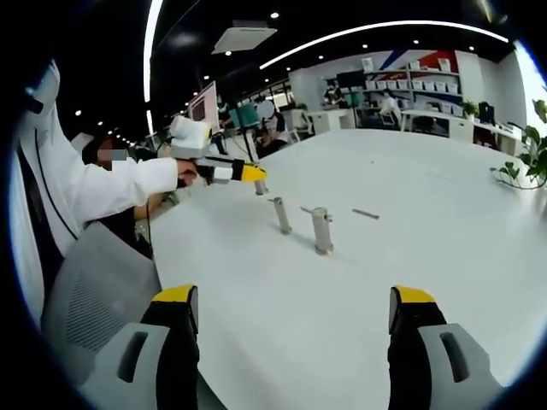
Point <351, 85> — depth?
296.6 cm.
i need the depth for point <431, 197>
The camera is 27.4 cm from point <431, 197>.
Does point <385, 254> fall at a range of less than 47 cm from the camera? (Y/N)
Y.
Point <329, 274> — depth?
Depth: 20.9 cm.
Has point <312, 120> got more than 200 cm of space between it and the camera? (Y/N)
Y.
